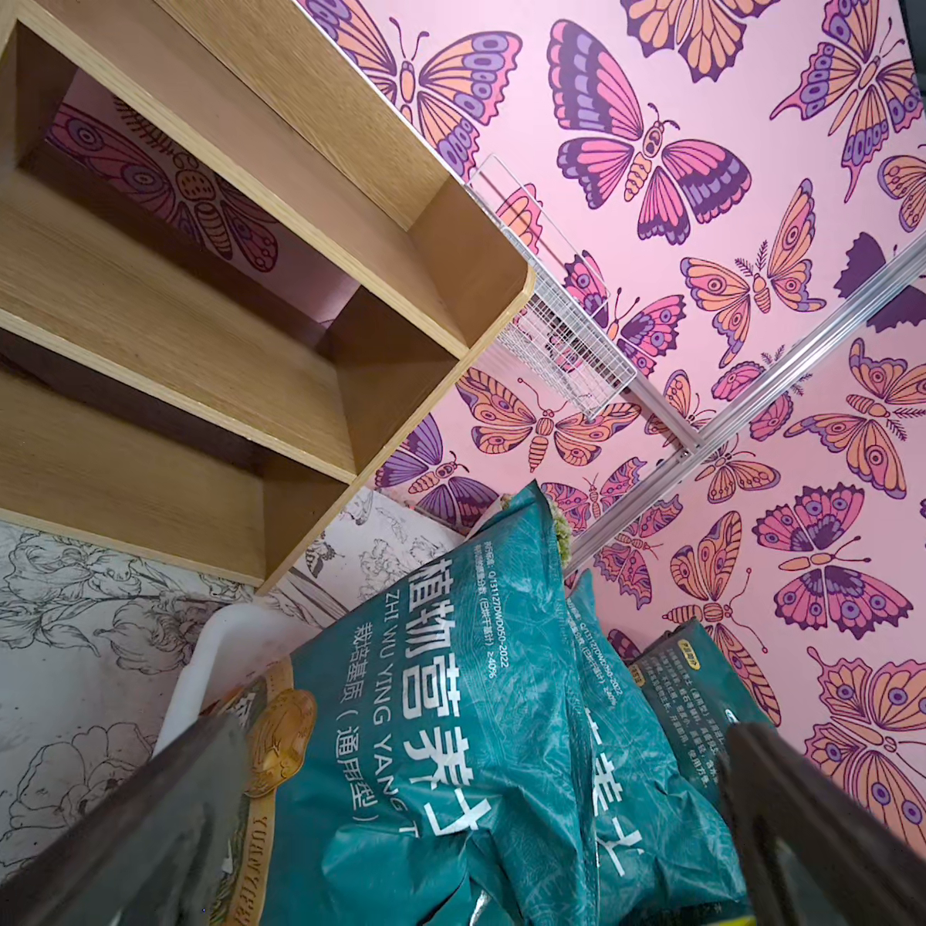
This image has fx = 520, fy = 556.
The image puts the bag @ (419, 731) at a depth of 250 millimetres.
The sideways correction needed to align the end effector with the bag @ (419, 731) is 32 millimetres left.
